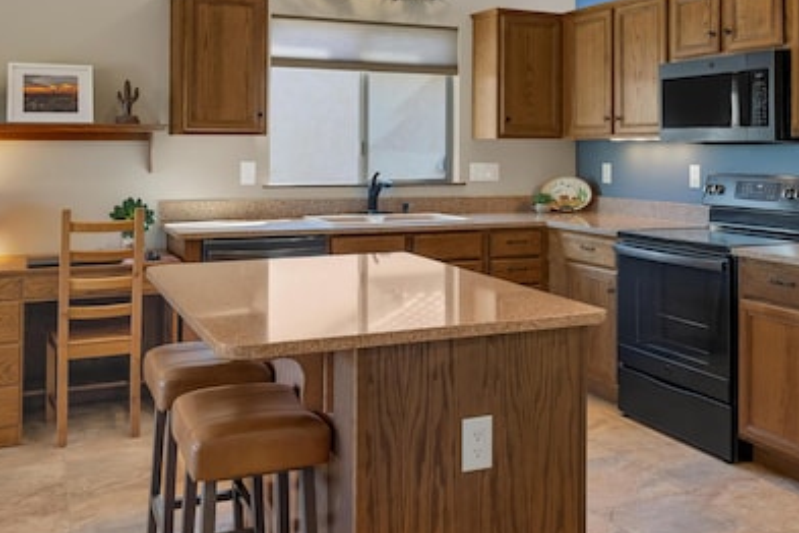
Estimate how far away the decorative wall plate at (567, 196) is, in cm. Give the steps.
Edges: (540, 193), (594, 193)
Physical span ≈ 34.0 cm
Apparent span = 594 - 540 = 54 px
Focal length ≈ 860 px
Depth = focal length × physical span / apparent span = 860 × 34.0 / 54 = 541.5 cm
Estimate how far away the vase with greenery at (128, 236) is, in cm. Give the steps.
Edges: (128, 196), (149, 260)
Physical span ≈ 34.1 cm
Apparent span = √((149 - 128)² + (260 - 196)²) = 67 px
Depth = focal length × physical span / apparent span = 860 × 34.1 / 67 = 437.7 cm
